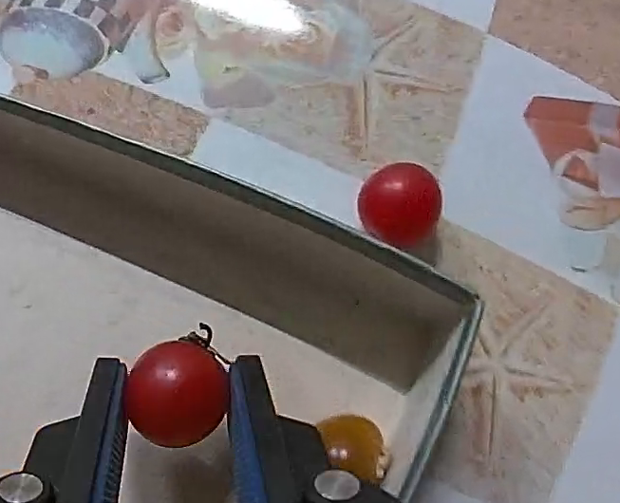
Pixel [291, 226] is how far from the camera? 12.7 cm.
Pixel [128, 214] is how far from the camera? 15.1 cm.
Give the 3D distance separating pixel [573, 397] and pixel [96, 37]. 17.8 cm.
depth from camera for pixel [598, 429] 14.5 cm.
